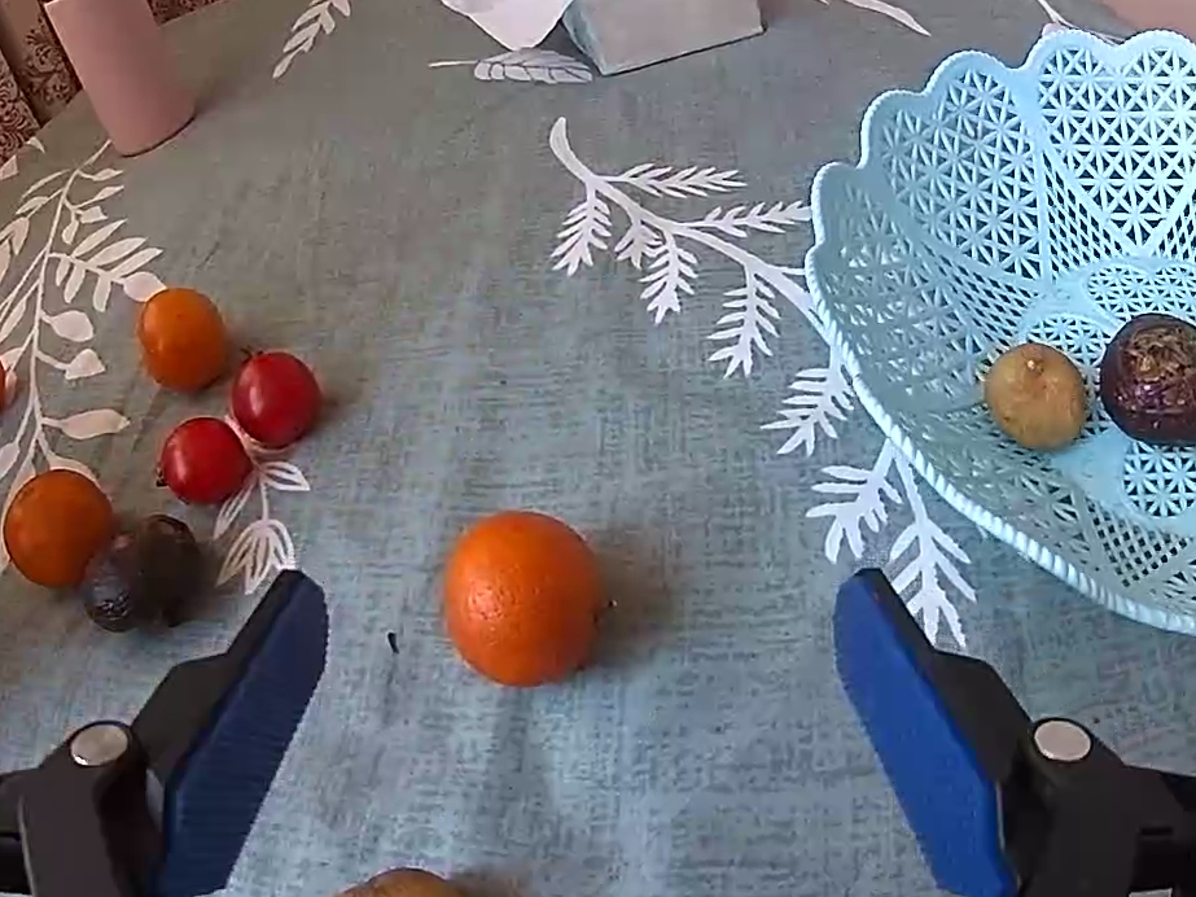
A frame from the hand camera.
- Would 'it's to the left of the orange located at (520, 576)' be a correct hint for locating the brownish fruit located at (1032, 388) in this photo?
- No
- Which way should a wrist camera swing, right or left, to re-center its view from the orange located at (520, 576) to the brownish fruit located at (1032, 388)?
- Right
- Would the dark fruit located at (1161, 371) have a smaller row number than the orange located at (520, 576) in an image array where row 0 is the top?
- Yes
